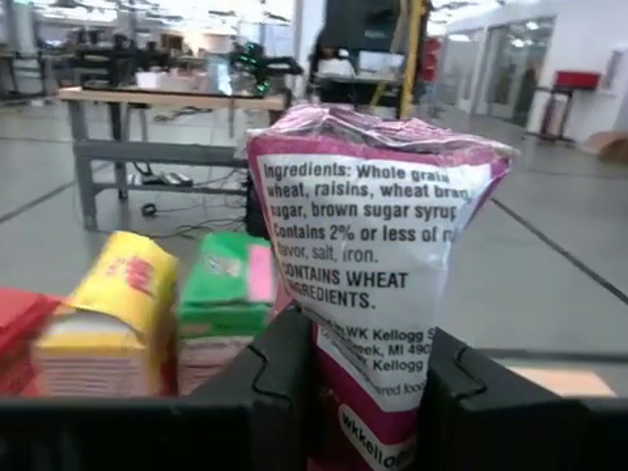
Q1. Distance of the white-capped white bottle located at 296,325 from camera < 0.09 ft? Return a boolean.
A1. no white-capped white bottle in this image

Q2. Estimate how far pixel 241,83 lies from pixel 183,93 in the physical scene. [feet]
A2. 1.2

Q3. I want the depth gap: how far behind pixel 24,262 is pixel 168,203 (feet)?
A3. 3.1

Q4. At which pixel can you see a yellow box, and how far away, in feet?
A4. 113,321, 0.5 ft

Q5. Locate a pink-and-white cereal bag and estimate the distance from the camera (feet).
A5. 368,224, 0.2 ft

Q6. From the camera, how far is the green box (feet)?
A6. 0.6

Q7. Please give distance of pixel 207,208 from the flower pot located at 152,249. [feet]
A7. no flower pot in view

